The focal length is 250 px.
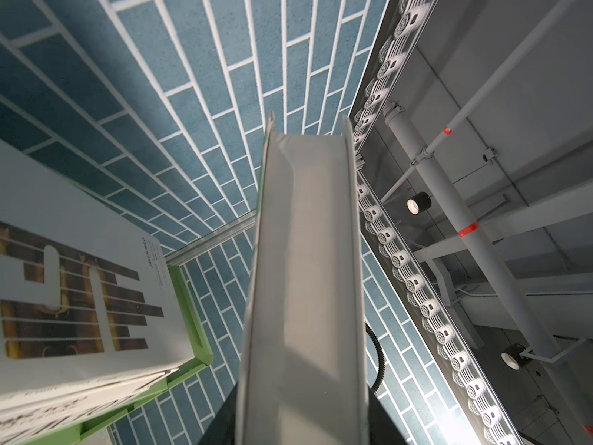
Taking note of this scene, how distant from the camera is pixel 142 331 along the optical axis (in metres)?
0.24

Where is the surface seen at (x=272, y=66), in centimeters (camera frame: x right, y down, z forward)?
(-3.4, -19.9, 36.2)

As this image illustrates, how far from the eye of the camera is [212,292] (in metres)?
0.74

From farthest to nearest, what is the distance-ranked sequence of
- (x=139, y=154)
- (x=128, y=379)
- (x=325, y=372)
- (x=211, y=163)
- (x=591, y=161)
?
(x=591, y=161)
(x=211, y=163)
(x=139, y=154)
(x=128, y=379)
(x=325, y=372)

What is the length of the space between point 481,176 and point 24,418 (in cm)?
338.8

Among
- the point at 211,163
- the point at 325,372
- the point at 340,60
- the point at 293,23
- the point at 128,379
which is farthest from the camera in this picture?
the point at 211,163

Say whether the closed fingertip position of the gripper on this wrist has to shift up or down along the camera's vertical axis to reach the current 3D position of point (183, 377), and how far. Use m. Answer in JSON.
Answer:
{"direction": "down", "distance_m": 0.198}

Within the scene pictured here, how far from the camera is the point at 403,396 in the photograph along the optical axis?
666mm

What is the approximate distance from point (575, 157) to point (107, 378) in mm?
2968

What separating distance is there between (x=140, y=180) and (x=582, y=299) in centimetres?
278.4

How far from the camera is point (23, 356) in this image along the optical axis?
134 mm

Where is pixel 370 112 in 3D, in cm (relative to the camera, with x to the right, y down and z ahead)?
(17.8, -24.3, 61.9)

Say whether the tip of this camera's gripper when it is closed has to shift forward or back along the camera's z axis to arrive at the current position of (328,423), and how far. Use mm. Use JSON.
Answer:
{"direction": "back", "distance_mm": 22}

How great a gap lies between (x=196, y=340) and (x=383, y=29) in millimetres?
577

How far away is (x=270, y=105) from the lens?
42.6 centimetres

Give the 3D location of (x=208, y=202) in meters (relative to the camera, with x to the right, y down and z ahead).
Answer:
(-0.209, -0.041, 0.595)

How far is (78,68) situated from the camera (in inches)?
9.90

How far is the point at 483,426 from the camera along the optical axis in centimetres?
65.4

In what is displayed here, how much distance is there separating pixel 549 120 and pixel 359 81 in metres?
2.47

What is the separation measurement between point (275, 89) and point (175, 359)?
0.37 m

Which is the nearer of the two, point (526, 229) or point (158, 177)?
point (158, 177)

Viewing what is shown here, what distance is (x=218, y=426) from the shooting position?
0.212ft

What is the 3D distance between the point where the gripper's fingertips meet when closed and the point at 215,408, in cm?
74.0

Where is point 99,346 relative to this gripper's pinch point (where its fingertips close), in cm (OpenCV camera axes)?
(-15.2, 3.1, 9.7)

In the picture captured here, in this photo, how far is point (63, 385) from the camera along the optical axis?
14.8 centimetres

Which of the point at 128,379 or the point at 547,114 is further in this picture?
the point at 547,114

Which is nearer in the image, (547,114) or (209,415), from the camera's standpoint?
(209,415)
